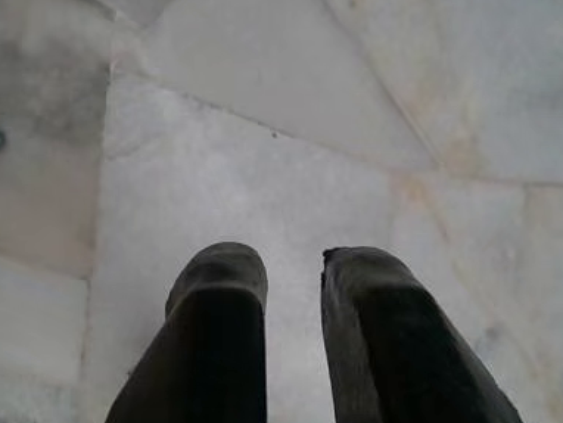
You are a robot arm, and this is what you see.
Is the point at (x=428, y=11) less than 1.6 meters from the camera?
yes
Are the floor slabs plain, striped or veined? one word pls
Veined
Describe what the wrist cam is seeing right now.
The camera is looking down at a pale floor made of irregular stone slabs with visible seams and some brownish stains. Two dark gripper fingers reach in from the bottom edge with a gap between them. Nothing is being held between them.
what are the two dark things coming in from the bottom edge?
The gripper's fingers
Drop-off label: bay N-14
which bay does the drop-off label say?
The label says bay N-14.
